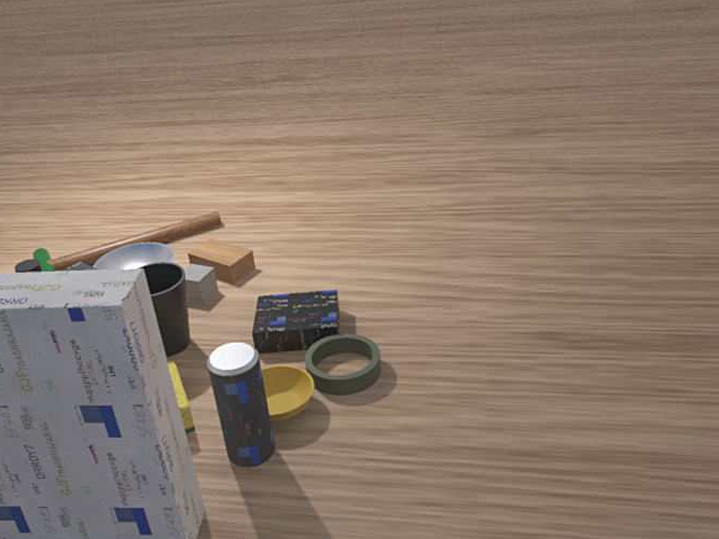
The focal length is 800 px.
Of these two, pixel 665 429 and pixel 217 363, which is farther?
pixel 665 429

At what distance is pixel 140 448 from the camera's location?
0.692 m

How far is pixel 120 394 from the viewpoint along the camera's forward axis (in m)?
0.661

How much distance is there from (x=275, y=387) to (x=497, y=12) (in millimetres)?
1831

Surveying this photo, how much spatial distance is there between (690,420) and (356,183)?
2.514ft

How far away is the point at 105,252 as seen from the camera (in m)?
1.279

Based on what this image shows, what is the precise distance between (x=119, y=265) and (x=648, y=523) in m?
0.849

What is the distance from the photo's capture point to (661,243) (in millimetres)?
1191

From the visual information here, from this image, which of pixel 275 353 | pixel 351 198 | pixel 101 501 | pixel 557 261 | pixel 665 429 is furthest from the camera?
pixel 351 198

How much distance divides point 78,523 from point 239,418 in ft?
0.599

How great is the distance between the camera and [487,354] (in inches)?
39.21

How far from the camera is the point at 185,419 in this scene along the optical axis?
2.958ft

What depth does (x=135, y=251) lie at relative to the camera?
1.262 metres

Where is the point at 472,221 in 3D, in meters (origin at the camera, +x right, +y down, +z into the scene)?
(0.182, -0.077, 1.300)

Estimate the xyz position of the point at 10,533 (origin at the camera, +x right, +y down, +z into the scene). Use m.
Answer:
(-0.341, 0.257, 0.765)

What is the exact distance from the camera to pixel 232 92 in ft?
6.604

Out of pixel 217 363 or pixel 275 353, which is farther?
pixel 275 353
